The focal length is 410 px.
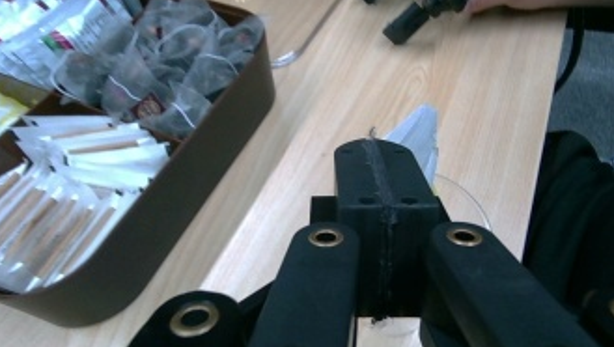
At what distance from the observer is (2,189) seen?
26.7 cm

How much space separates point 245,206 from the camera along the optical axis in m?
0.302

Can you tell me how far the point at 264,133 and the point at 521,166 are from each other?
8.14 inches

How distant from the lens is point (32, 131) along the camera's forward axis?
28.9cm

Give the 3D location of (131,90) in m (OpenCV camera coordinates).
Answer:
(-0.116, -0.055, 0.283)

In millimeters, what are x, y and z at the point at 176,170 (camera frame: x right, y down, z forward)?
(-80, -2, 260)

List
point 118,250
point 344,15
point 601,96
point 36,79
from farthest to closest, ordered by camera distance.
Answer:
point 601,96 → point 344,15 → point 36,79 → point 118,250

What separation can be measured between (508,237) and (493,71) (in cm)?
17.0

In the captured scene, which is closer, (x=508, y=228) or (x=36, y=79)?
(x=508, y=228)

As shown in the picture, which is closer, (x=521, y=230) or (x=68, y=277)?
(x=68, y=277)

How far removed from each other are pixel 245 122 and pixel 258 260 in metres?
0.108

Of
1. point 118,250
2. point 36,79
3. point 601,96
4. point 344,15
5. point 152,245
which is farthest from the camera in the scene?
point 601,96

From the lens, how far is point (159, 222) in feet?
0.863

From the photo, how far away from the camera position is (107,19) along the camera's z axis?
0.344m

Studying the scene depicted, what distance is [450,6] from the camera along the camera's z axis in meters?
0.352

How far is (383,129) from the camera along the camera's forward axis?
333mm

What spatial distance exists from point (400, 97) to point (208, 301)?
315 millimetres

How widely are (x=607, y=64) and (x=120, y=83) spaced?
58.11 inches

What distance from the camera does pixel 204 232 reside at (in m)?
0.292

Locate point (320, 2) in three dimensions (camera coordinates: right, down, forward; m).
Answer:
(0.015, -0.183, 0.440)

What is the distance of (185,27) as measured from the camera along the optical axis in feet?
1.043

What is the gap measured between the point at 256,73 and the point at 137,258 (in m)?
0.152

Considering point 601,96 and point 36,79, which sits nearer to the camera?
point 36,79
